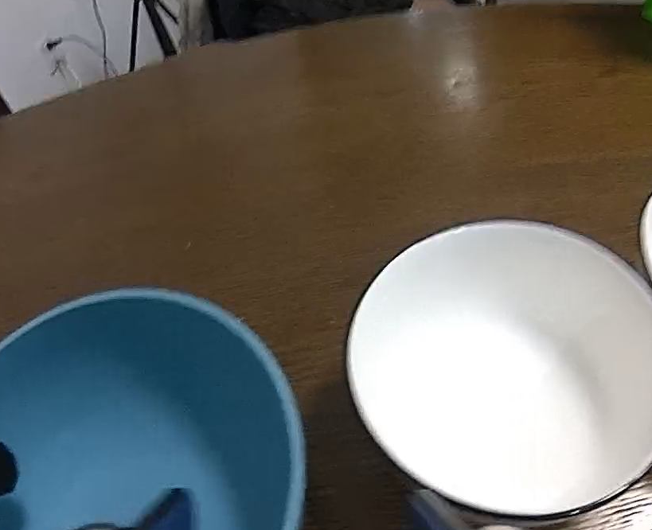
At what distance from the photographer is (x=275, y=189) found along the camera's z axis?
1.139 feet

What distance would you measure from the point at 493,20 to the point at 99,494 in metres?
0.45

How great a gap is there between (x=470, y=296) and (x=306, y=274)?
4.01 inches

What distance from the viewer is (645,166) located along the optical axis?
1.046ft

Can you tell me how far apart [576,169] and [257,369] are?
0.777 feet

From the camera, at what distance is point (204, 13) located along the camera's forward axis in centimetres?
111.7

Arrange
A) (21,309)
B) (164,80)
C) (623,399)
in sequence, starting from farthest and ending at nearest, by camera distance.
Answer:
(164,80)
(21,309)
(623,399)

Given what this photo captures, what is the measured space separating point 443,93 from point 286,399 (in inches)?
11.22

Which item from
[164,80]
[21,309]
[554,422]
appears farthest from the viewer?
[164,80]

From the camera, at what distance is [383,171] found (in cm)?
34.3

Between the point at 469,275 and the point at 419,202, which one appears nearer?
the point at 469,275

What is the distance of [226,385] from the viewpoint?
0.669 feet

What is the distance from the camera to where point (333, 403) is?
0.816 ft

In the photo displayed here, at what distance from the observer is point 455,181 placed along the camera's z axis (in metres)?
0.33

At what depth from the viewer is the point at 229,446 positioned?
20.8 cm

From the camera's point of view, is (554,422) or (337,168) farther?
(337,168)

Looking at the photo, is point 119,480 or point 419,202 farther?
point 419,202

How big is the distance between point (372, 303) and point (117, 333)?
98mm

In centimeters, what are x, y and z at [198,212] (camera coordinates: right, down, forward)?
(-7.5, -3.2, 34.6)

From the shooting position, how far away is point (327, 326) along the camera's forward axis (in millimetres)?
277

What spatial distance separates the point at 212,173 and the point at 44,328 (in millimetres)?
182

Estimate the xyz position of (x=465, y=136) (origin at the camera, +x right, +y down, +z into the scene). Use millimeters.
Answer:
(86, -81, 355)

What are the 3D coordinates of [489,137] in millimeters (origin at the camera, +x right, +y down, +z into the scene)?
(100, -81, 351)
